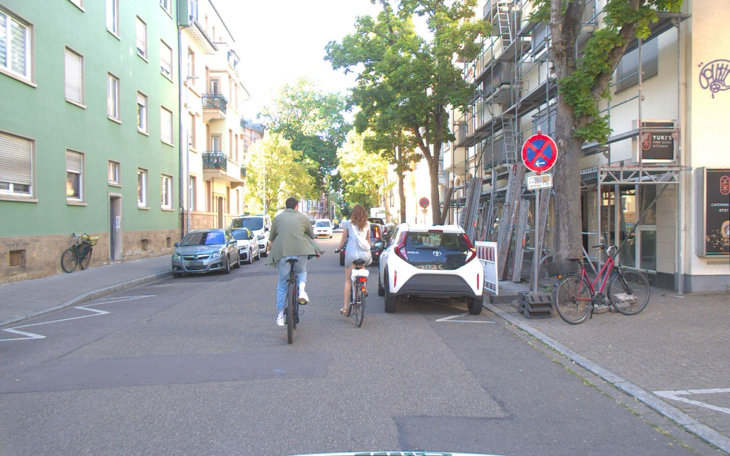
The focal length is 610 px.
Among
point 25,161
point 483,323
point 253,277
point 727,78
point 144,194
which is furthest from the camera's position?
point 144,194

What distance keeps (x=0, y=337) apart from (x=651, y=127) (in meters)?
12.0

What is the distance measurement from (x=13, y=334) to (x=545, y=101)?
50.3ft

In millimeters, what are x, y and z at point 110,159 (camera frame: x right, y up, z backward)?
(-9288, 2192, -21853)

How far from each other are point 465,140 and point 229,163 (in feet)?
49.6

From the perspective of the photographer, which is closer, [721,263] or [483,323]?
[483,323]

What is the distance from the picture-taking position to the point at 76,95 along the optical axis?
63.6 feet

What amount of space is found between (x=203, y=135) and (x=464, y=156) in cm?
1533

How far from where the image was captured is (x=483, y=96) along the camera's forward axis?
83.7ft

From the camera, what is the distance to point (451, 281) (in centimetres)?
1039

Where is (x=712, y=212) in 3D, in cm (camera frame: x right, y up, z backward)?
(639, 21, -1148)

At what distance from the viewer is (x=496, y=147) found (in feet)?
78.1

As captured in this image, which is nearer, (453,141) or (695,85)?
(695,85)

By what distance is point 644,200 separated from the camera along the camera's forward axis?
13.9m

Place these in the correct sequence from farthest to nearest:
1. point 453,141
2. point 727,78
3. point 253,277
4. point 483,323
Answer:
point 453,141 → point 253,277 → point 727,78 → point 483,323

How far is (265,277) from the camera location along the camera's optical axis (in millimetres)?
18156

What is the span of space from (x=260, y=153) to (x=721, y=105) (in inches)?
2308

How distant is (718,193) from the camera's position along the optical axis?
11.4 meters

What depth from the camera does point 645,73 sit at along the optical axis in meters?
13.8

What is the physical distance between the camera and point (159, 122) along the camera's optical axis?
2760 cm

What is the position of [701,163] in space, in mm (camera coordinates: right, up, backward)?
(6313, 1114, -11733)

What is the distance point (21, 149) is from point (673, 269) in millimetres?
15891

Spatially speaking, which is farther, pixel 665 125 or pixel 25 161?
pixel 25 161
